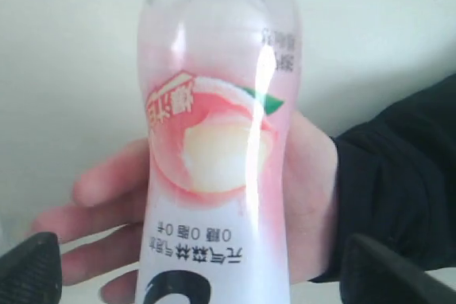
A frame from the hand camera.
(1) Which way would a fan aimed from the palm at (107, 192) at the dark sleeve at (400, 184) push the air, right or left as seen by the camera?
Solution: right
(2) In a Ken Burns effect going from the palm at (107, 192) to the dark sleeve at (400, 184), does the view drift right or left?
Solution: right
